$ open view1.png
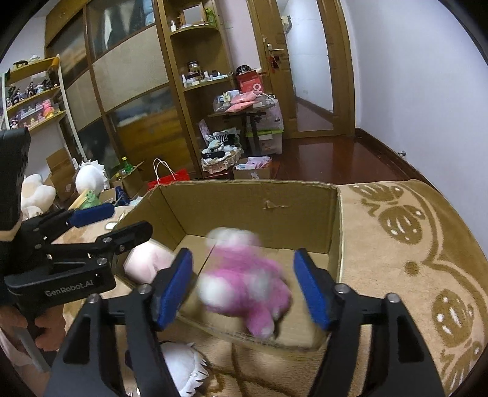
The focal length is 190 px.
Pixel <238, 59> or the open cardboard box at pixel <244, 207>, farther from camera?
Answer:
Pixel <238, 59>
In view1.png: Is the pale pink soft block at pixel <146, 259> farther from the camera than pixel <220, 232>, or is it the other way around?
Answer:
Pixel <220, 232>
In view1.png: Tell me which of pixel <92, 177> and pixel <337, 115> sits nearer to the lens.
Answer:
Pixel <92, 177>
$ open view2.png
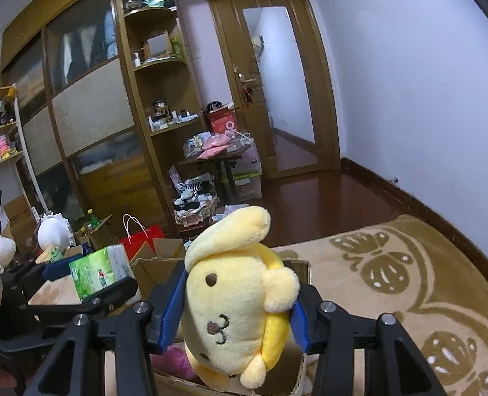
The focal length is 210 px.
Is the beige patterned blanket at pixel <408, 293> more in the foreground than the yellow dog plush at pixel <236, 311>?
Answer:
No
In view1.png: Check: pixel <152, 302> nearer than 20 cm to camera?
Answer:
Yes
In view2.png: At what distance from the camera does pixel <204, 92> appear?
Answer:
159.4 cm
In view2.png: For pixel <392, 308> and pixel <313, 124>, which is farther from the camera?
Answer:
Pixel <313, 124>
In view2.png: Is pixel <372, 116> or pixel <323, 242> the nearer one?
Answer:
Pixel <323, 242>
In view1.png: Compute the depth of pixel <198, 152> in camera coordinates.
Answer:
128.2 cm
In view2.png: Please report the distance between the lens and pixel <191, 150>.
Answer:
124.1 cm
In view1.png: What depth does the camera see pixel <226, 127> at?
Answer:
138.6 cm
